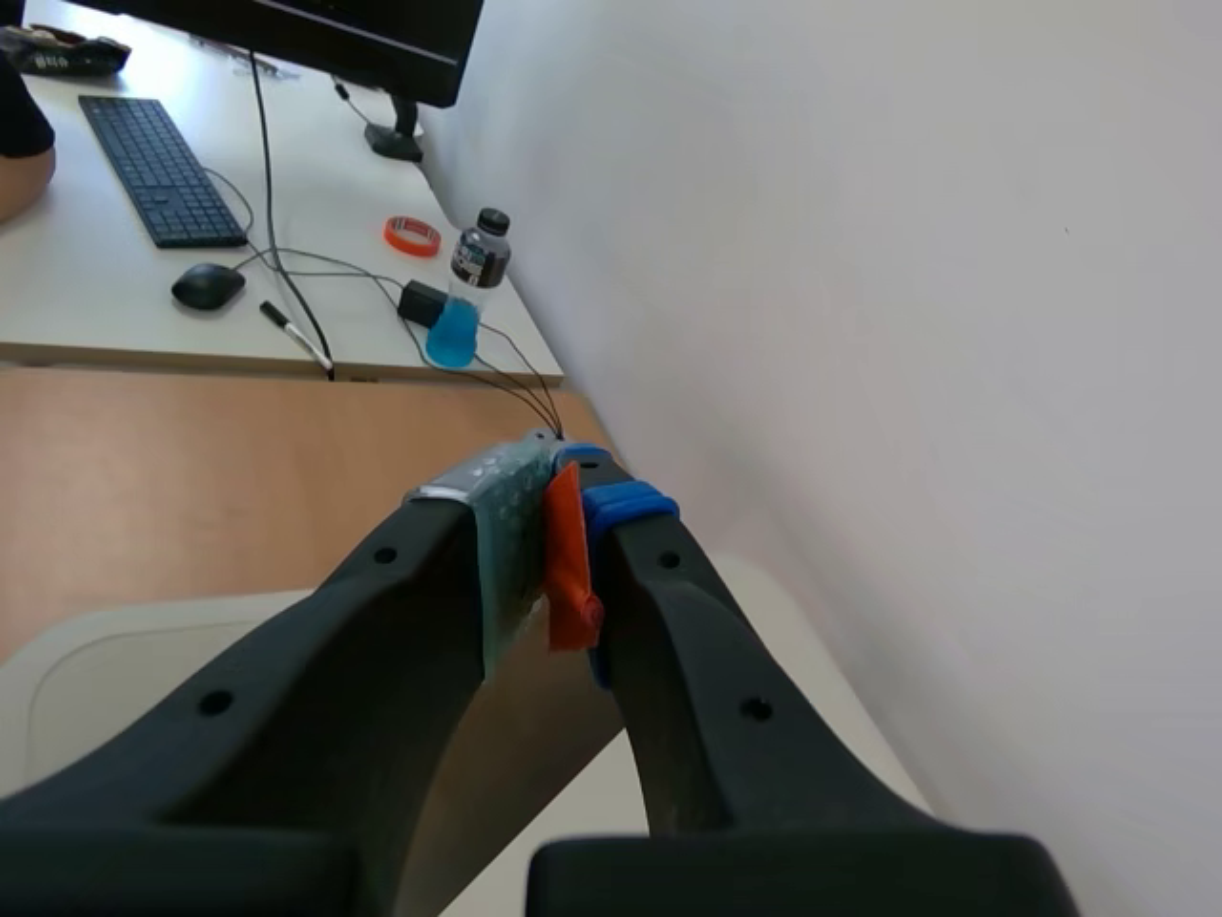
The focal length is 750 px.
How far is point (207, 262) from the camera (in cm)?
96.5
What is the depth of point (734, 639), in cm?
7.5
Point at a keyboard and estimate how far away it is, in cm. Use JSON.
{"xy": [184, 214], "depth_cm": 100.1}
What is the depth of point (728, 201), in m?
0.87
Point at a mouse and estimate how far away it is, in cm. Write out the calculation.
Pixel: (205, 287)
Endpoints: (187, 307), (226, 268)
Size in pixels = √((226 - 187)² + (307 - 268)²) = 55 px
True size ≈ 7.0 cm
Depth = focal length · true size / size in pixels = 750 · 7.0 / 55 = 95.5 cm
